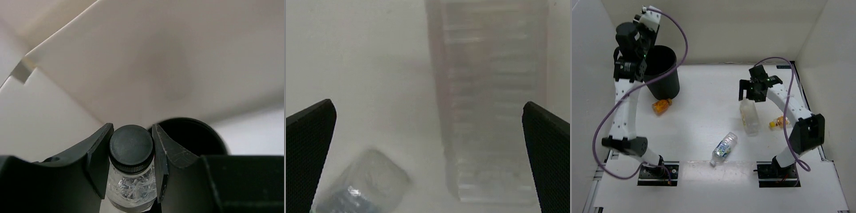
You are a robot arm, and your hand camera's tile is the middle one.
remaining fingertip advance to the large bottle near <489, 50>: 11.1 cm
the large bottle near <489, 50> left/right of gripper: right
